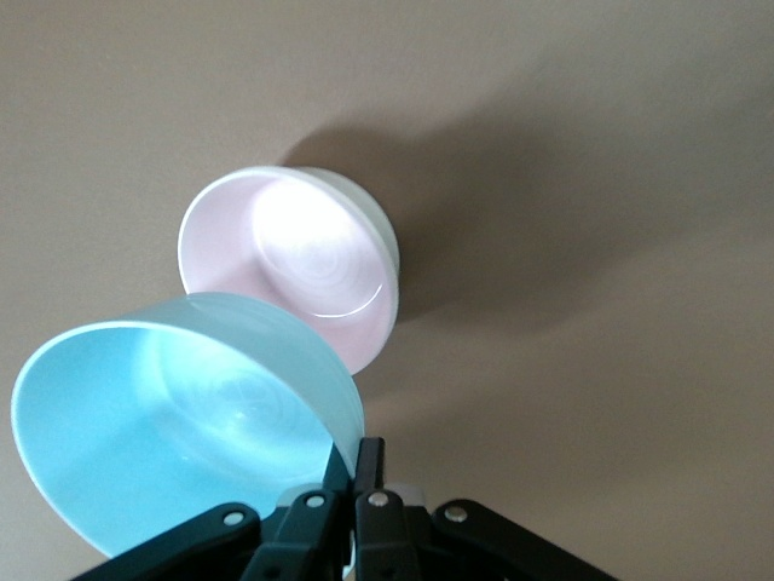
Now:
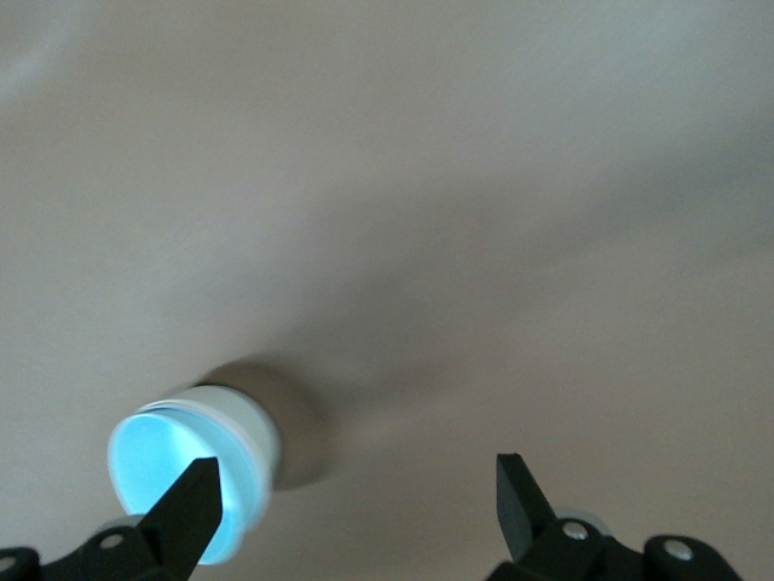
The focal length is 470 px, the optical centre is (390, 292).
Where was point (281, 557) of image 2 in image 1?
[412, 422]
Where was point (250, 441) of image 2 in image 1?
[370, 227]
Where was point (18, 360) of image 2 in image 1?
[46, 194]
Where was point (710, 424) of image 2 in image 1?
out of view
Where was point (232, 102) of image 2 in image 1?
out of view
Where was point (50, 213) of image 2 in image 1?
out of view
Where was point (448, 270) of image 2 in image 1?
out of view
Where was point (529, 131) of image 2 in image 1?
out of view
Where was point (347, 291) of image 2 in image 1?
out of view
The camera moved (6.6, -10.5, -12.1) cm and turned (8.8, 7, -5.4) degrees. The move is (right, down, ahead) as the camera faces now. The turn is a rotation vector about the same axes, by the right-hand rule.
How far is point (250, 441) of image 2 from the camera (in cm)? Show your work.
Same point in image 1: (370, 227)
Lens distortion: small
Corrected for the turn = (370, 227) rotated by (-8.8, -7, 5.4) degrees = (315, 295)
Shift in y = 295 - 441 = -146 px
Pixels from centre = 295 - 292 = 3 px
Depth = (focal length * move down - pixels from centre * move ahead) / shift = (470 * (-10.5) - 3 * (-12.1)) / (-146) = (-4935 - (-36.3)) / (-146) = -4898.7 / (-146) = 33.6 cm
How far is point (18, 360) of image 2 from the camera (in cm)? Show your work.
Same point in image 1: (46, 194)
Lens distortion: small
Corrected for the turn = (46, 194) rotated by (-8.8, -7, 5.4) degrees = (-31, 224)
Shift in y = 224 - 360 = -136 px
Pixels from centre = 224 - 292 = -68 px
Depth = (focal length * move down - pixels from centre * move ahead) / shift = (470 * (-10.5) - (-68) * (-12.1)) / (-136) = (-4935 - 822.8) / (-136) = -5757.8 / (-136) = 42.3 cm
